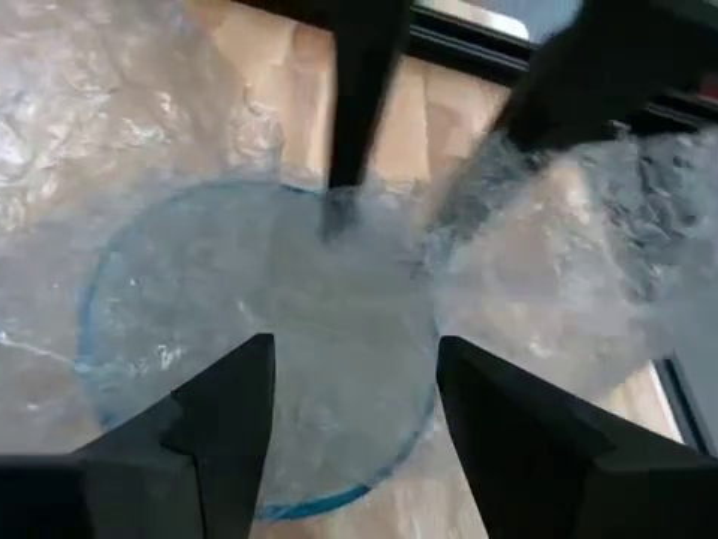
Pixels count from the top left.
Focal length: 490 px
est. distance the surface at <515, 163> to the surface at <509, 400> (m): 0.066
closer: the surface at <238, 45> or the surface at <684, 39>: surface at <684, 39>
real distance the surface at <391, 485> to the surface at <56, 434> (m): 0.132
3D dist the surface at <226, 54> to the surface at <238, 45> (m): 0.017
